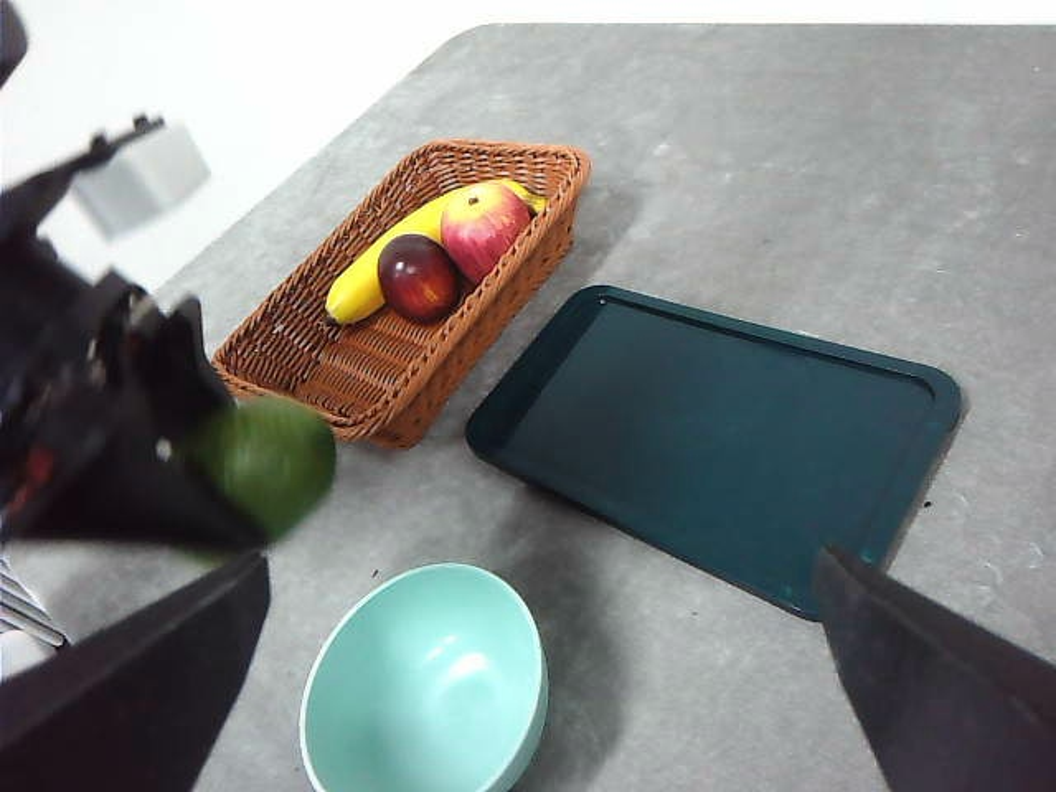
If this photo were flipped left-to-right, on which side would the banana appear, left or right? Right.
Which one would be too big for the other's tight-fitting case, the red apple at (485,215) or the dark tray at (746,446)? The dark tray.
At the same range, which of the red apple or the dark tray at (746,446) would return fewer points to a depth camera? The red apple.
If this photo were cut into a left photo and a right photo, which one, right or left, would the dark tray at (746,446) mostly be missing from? Left.
